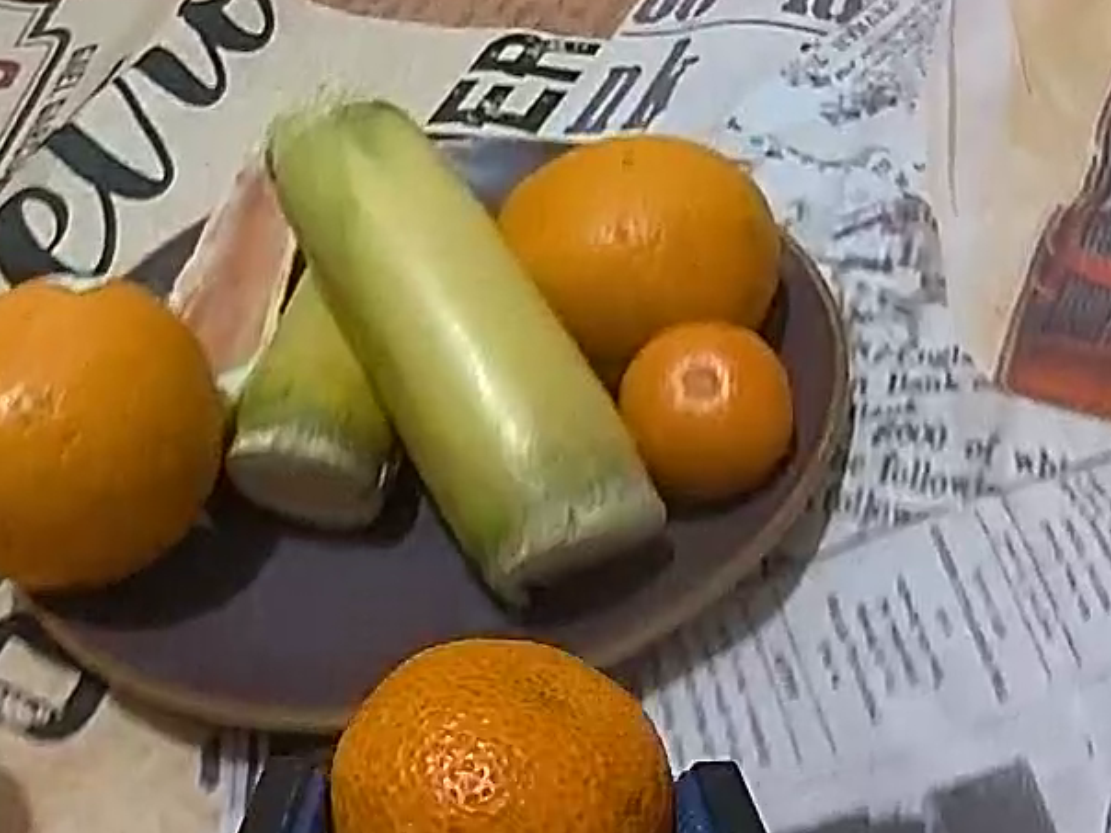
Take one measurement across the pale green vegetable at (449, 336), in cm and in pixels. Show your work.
Actual span: about 3.5 cm
Endpoints: (370, 381), (536, 289)
Span in pixels = sqrt((536 - 370)^2 + (381 - 289)^2) = 190 px
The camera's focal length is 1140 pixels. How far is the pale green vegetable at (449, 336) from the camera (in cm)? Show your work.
Depth = focal length * actual span / span in pixels = 1140 * 3.5 / 190 = 21.0 cm
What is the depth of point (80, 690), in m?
0.230
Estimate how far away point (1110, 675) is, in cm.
18.6
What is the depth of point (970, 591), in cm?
20.4
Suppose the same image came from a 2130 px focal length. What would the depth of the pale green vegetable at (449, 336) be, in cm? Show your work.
Depth = focal length * actual span / span in pixels = 2130 * 3.5 / 190 = 39.2 cm
